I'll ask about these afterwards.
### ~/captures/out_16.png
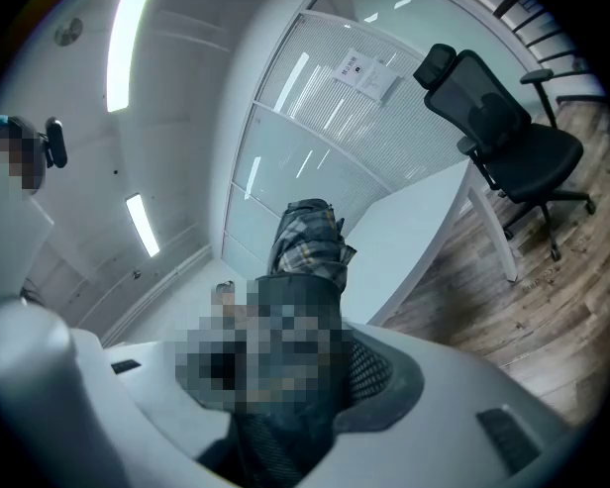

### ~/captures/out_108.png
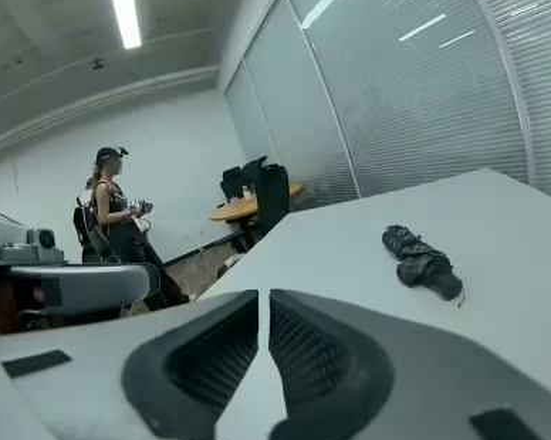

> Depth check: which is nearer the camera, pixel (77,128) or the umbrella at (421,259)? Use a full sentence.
When pixel (77,128) and the umbrella at (421,259) are compared by distance to the camera, the closer is the umbrella at (421,259).
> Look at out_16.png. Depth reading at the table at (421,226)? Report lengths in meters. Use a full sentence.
Looking through the camera, the table at (421,226) is about 0.46 m away.
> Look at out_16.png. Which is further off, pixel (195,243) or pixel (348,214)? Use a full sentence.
Ranking pixel (195,243) and pixel (348,214) by depth, the farther comes out as pixel (195,243).
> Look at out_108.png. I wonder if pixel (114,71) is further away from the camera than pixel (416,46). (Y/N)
Y
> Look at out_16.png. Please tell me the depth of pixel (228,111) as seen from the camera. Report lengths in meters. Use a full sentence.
The distance from the camera to pixel (228,111) is 1.30 m.
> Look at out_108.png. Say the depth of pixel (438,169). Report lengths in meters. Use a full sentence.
The camera is separated from pixel (438,169) by 0.94 m.
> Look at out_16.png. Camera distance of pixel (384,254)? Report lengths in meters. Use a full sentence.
The range from the camera to pixel (384,254) is 0.58 m.
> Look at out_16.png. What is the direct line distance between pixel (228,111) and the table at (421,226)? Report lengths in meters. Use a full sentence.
The distance of pixel (228,111) from the table at (421,226) is about 2.16 m.
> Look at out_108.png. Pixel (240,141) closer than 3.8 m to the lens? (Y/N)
Y
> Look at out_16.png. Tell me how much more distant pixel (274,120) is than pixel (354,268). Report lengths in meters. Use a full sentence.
Relative to the camera, pixel (274,120) is deeper than pixel (354,268) by 0.47 m.
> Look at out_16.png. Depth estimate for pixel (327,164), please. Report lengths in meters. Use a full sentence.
In camera coordinates, pixel (327,164) has a depth of 1.33 m.
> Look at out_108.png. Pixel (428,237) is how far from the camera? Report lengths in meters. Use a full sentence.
Seen from the camera, pixel (428,237) lies at a depth of 0.49 m.
